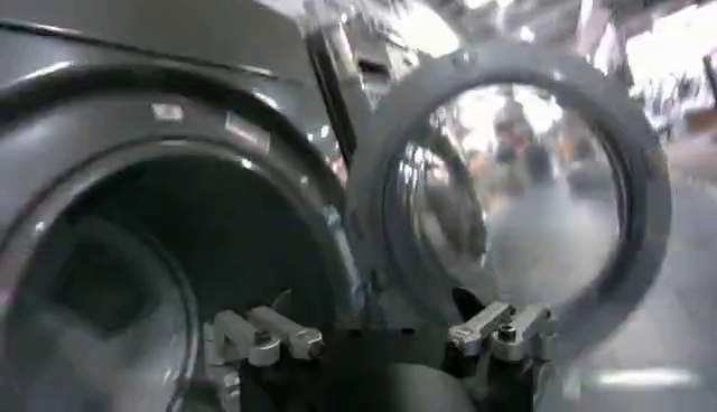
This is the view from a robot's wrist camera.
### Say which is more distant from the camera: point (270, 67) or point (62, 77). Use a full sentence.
When point (270, 67) and point (62, 77) are compared by camera distance, the farther is point (270, 67).

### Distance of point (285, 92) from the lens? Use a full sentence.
Seen from the camera, point (285, 92) lies at a depth of 58.8 centimeters.

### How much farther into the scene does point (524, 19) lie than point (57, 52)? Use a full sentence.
Point (524, 19) is farther from the camera than point (57, 52) by 677.9 centimeters.

